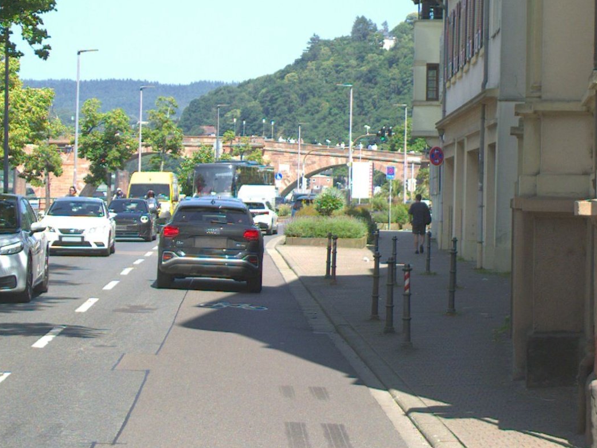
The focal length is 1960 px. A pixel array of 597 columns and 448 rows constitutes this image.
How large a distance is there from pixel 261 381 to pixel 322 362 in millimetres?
2508

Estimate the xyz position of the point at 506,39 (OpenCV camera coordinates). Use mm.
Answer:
(4664, -4116, 44235)

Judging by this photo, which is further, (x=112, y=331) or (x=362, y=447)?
(x=112, y=331)

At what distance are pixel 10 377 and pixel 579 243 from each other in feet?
16.0

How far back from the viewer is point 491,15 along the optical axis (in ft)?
161

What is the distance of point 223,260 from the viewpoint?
3186 cm

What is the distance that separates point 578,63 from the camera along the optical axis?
16384 millimetres

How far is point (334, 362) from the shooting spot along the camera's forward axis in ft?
64.3

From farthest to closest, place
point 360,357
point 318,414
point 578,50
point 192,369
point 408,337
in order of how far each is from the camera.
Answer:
point 408,337, point 360,357, point 192,369, point 578,50, point 318,414

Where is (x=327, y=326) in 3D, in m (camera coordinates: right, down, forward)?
(0.37, 1.31, 25.47)

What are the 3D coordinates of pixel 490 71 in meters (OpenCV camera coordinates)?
(4.82, -3.81, 49.47)

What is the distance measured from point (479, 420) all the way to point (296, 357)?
19.8ft

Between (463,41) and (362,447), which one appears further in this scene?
(463,41)

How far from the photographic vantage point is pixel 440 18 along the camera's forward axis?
2738 inches

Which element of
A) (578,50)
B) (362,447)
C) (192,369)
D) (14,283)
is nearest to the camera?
(362,447)

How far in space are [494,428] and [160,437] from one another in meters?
2.45

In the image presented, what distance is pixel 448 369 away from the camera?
61.0 ft

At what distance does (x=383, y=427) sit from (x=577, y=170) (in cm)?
332

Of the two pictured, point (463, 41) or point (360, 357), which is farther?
point (463, 41)

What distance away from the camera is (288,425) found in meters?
14.0

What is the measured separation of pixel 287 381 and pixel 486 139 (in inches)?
1307

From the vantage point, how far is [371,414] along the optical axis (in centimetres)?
1491

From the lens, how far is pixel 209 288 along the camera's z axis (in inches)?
1287
